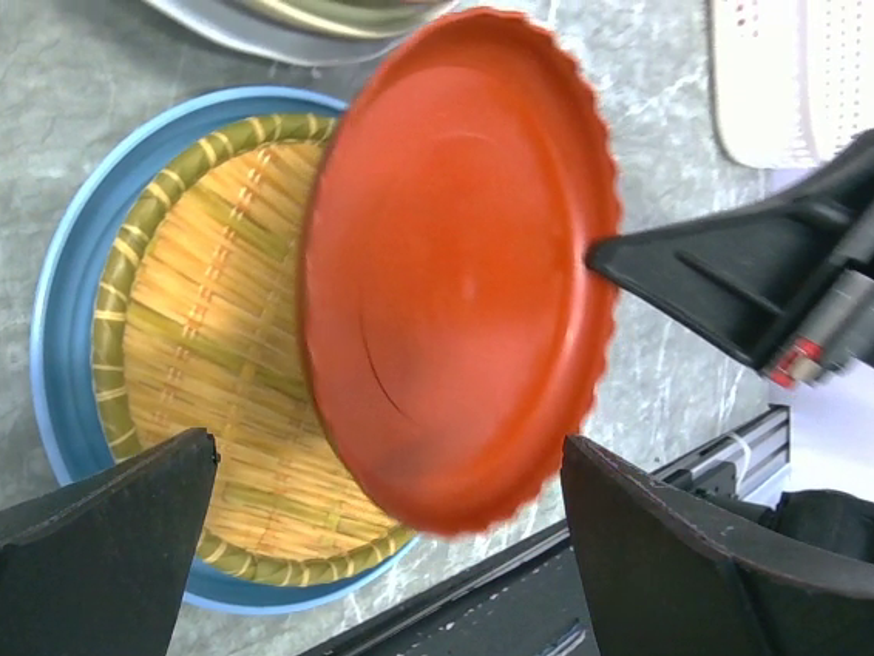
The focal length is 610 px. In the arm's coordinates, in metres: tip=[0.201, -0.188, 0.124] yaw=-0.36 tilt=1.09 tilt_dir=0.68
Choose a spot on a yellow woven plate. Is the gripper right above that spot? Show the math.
Yellow woven plate: at (193, 317)
Going straight down, the gripper lands at: (323, 436)
Error right in the picture ≈ -0.012 m
Error up in the picture ≈ 0.035 m
Picture right, in the arm's axes = (cos(yaw), sin(yaw)) = (cos(-0.36), sin(-0.36)) = (0.936, -0.352)
Picture up, in the arm's axes = (-sin(yaw), cos(yaw)) = (0.352, 0.936)
Move = error right * picture right + error up * picture up = -0.012 * (0.936, -0.352) + 0.035 * (0.352, 0.936) = (0.001, 0.037) m
New position = tip + move = (0.201, -0.188) + (0.001, 0.037) = (0.202, -0.151) m
Length of the move = sqrt(0.001^2 + 0.037^2) = 0.037 m
Lined up (within 0.02 m)? 0.037 >= 0.02, so no
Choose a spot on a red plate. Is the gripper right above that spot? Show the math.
Red plate: at (459, 324)
Going straight down, the gripper lands at: (323, 436)
Error right in the picture ≈ 0.065 m
Error up in the picture ≈ 0.035 m
Picture right, in the arm's axes = (cos(yaw), sin(yaw)) = (cos(-0.36), sin(-0.36)) = (0.936, -0.352)
Picture up, in the arm's axes = (-sin(yaw), cos(yaw)) = (0.352, 0.936)
Move = error right * picture right + error up * picture up = 0.065 * (0.936, -0.352) + 0.035 * (0.352, 0.936) = (0.073, 0.010) m
New position = tip + move = (0.201, -0.188) + (0.073, 0.010) = (0.274, -0.178) m
Length of the move = sqrt(0.073^2 + 0.010^2) = 0.074 m
Lined up (within 0.02 m)? 0.074 >= 0.02, so no
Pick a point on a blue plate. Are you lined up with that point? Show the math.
Blue plate: at (67, 417)
Going straight down, the gripper lands at: (323, 436)
Error right in the picture ≈ -0.049 m
Error up in the picture ≈ 0.003 m
Picture right, in the arm's axes = (cos(yaw), sin(yaw)) = (cos(-0.36), sin(-0.36)) = (0.936, -0.352)
Picture up, in the arm's axes = (-sin(yaw), cos(yaw)) = (0.352, 0.936)
Move = error right * picture right + error up * picture up = -0.049 * (0.936, -0.352) + 0.003 * (0.352, 0.936) = (-0.045, 0.020) m
New position = tip + move = (0.201, -0.188) + (-0.045, 0.020) = (0.156, -0.168) m
Length of the move = sqrt((-0.045)^2 + 0.020^2) = 0.049 m
Lined up (within 0.02 m)? 0.049 >= 0.02, so no
